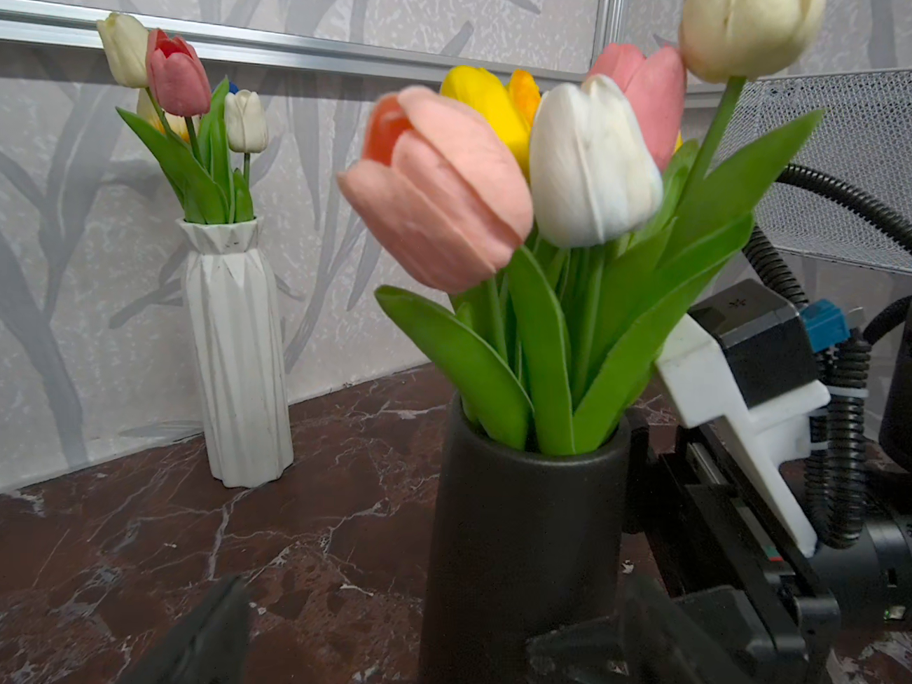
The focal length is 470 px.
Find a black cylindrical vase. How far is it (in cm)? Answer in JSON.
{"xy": [530, 514], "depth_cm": 17.2}
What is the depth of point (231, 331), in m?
0.412
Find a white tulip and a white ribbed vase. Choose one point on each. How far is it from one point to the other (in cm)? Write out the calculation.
White tulip: at (596, 178), depth ≈ 12.5 cm
White ribbed vase: at (227, 277), depth ≈ 39.9 cm
Offset in the image plane ≈ 21.8 cm
Depth offset = 39.9 - 12.5 = 27.4 cm
Total distance = sqrt(offset in the image plane^2 + depth offset^2) = sqrt(21.8^2 + 27.4^2) = 35.0 cm
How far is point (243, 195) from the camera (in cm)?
38.8
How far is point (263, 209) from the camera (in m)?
0.569
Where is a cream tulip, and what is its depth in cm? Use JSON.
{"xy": [124, 34], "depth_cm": 31.2}
